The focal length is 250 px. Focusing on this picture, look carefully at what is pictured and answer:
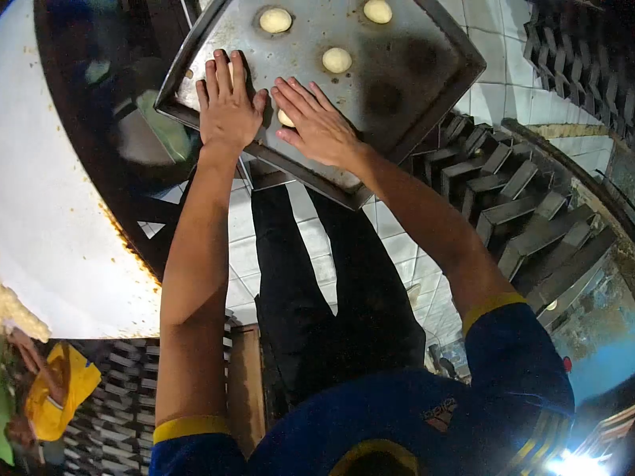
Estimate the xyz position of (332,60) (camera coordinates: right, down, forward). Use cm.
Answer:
(2.9, -30.1, 34.2)

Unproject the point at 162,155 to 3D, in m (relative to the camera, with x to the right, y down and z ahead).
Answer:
(-0.359, -0.195, 0.473)

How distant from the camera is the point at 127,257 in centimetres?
27.6

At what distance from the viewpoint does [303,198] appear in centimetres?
126.1

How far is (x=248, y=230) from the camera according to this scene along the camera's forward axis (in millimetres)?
1274

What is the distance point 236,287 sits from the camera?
59.77 inches

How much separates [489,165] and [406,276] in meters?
1.26

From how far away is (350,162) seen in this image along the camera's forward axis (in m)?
0.39

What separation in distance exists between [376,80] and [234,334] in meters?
1.83

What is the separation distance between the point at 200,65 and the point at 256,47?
103 mm

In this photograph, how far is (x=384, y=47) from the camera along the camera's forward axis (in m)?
0.34

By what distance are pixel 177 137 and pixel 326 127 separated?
1.163ft

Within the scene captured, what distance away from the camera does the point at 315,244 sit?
1.45 meters

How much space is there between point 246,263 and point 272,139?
1.10 meters

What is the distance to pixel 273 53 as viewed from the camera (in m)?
0.33

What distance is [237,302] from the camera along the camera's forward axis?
1.62 meters

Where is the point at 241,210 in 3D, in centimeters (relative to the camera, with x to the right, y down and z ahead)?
(-37.6, -13.8, 118.9)
